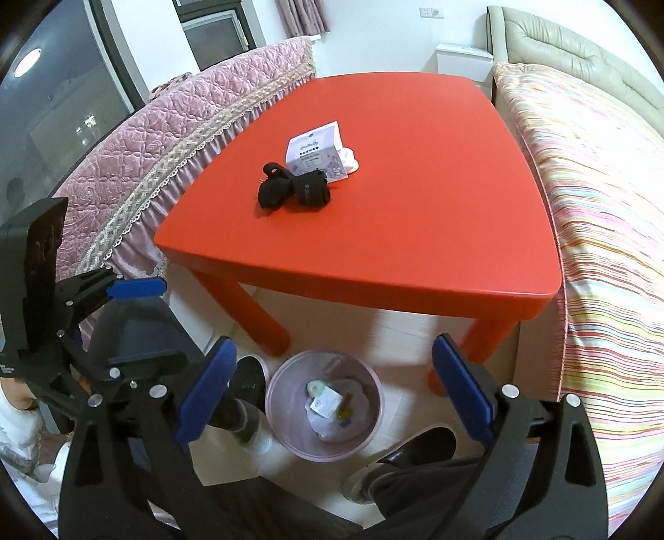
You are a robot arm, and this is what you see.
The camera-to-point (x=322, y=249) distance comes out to 0.237 m.
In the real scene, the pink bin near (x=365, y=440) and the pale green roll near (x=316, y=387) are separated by 0.237 m, point to point.
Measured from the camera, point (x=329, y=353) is 0.471 m away.
